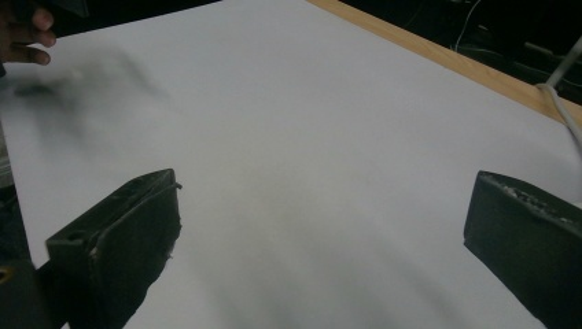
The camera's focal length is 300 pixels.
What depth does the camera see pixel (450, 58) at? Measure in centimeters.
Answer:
The camera is 46.8 centimeters from pixel (450, 58).
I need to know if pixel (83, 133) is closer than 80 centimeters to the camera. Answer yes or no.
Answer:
yes
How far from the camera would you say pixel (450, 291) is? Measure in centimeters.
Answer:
Pixel (450, 291) sits about 21.3 centimeters away.
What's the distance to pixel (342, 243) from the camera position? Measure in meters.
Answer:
The depth is 0.237 meters.
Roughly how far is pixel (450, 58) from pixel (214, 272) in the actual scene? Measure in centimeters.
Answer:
Best guess: 46.7 centimeters.
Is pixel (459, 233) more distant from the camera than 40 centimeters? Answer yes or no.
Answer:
no
